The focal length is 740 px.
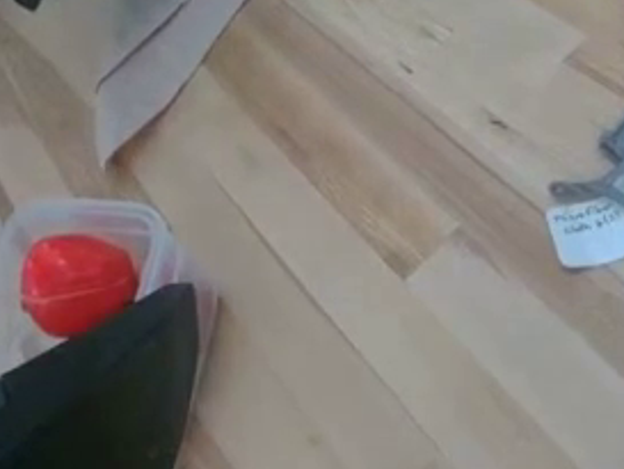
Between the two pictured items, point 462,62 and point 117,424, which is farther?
point 462,62

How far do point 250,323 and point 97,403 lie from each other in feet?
1.242

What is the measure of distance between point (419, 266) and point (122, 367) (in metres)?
0.344

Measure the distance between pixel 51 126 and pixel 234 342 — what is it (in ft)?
0.891

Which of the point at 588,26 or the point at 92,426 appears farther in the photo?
the point at 588,26

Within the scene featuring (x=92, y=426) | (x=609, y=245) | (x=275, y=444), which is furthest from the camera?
(x=275, y=444)

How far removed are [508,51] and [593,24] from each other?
0.052 meters

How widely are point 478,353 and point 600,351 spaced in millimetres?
61

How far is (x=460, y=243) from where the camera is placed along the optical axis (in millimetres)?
410

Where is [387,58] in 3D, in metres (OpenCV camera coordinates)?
(0.050, -0.116, 0.479)

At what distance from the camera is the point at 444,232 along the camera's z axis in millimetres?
417

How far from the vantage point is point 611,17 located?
416mm

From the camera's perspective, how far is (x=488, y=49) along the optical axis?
44.7 cm

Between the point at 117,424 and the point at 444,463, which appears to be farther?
the point at 444,463

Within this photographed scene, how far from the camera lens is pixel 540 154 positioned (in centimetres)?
40.7

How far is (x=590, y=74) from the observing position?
40.9 cm

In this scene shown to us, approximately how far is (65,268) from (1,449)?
37.8cm

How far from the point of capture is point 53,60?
0.641m

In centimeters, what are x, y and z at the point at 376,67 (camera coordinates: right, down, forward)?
(4.2, -11.0, 48.1)

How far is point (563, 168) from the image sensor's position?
398 mm

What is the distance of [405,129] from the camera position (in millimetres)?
454

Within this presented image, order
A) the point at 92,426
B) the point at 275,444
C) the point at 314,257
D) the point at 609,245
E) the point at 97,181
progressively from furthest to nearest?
the point at 97,181, the point at 314,257, the point at 275,444, the point at 609,245, the point at 92,426

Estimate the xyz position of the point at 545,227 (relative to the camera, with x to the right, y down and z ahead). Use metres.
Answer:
(0.125, -0.004, 0.391)
